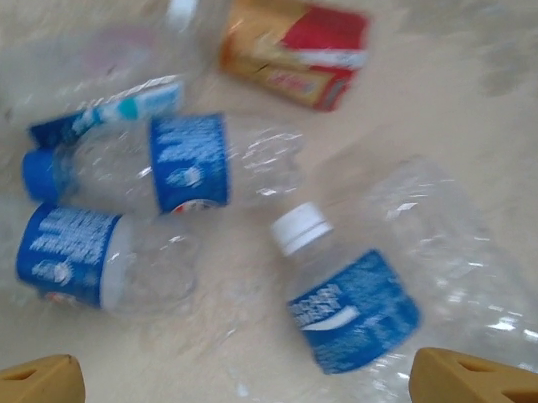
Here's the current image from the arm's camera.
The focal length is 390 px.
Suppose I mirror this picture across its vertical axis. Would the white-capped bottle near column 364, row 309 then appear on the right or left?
left

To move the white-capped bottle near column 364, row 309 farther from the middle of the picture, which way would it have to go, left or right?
right

